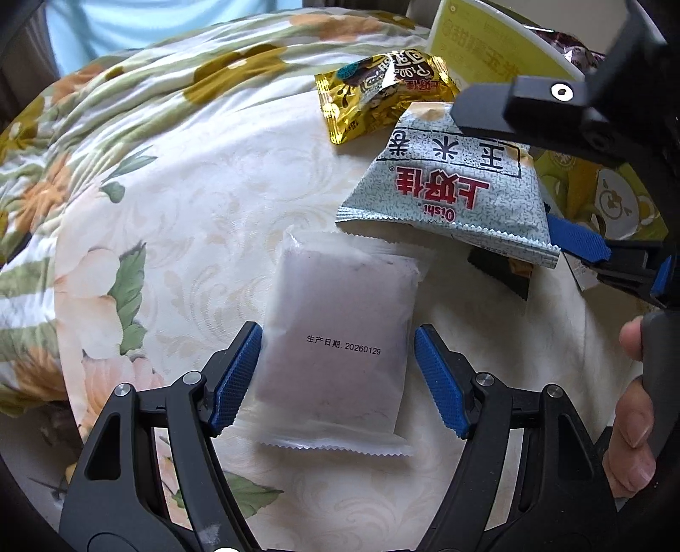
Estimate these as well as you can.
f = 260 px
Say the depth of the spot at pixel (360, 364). 0.113 m
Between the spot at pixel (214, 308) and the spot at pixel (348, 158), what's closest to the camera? The spot at pixel (214, 308)
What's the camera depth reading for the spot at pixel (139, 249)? 0.136 m
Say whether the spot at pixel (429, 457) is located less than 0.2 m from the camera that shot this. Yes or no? Yes
